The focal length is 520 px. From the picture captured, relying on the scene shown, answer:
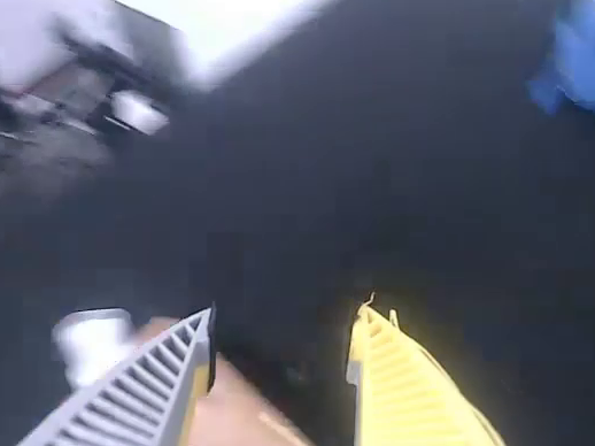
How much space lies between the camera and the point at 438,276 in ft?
1.272

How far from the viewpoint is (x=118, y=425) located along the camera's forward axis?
87 millimetres

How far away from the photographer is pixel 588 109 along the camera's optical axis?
0.452 metres

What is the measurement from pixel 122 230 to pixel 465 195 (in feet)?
0.953

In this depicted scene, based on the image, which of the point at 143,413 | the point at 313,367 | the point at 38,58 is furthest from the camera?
the point at 38,58

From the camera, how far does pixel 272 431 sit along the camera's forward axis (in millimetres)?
339

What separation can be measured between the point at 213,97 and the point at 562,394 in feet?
1.299

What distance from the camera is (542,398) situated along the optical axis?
1.104 ft

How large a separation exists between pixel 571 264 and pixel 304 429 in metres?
0.221

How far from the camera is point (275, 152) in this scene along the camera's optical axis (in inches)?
18.83

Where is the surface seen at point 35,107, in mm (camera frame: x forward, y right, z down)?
(1718, -881, -388)

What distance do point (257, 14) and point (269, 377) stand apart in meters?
0.832

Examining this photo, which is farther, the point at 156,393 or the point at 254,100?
the point at 254,100

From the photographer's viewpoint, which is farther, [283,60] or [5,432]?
[283,60]

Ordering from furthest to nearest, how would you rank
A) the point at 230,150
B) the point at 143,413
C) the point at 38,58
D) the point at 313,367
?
the point at 38,58
the point at 230,150
the point at 313,367
the point at 143,413

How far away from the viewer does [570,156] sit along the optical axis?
1.425 ft

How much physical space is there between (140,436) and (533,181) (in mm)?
407

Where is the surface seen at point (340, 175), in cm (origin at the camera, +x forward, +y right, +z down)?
(45.2, 3.7, -4.1)

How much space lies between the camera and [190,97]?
1.766 feet

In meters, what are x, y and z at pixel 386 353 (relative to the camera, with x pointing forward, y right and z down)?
(0.113, 0.019, 0.028)

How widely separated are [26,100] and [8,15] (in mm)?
277

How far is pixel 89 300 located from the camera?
1.369 feet

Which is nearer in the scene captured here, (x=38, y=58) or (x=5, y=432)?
(x=5, y=432)
